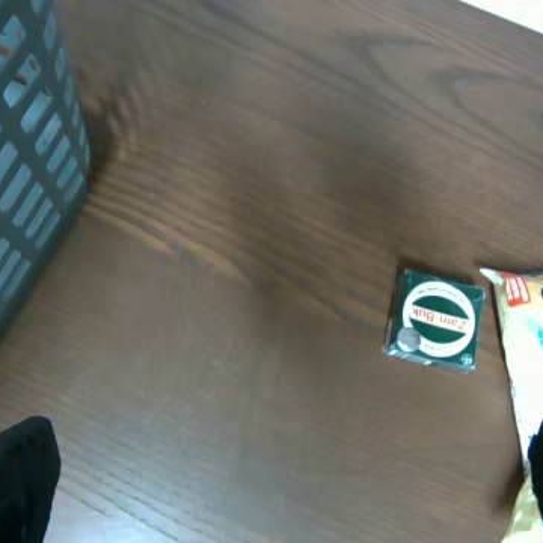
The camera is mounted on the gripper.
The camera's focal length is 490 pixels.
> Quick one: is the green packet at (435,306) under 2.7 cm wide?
Nope.
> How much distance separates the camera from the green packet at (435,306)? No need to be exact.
36 cm.
